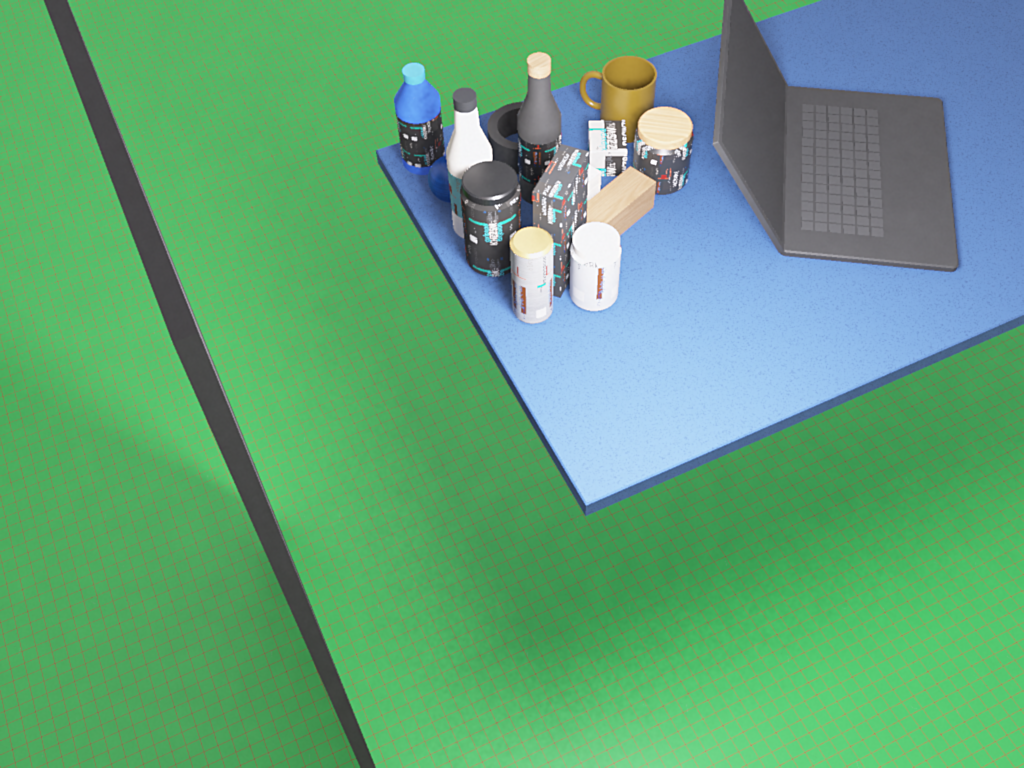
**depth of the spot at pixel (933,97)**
1.70 m

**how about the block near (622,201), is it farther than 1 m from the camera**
Yes

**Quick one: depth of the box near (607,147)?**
1.61 m

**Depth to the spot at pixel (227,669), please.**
2.14 m

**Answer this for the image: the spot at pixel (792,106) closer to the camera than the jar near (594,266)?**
No

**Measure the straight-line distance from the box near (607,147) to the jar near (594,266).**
0.27 m

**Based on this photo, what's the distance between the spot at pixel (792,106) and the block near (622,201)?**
0.36 m

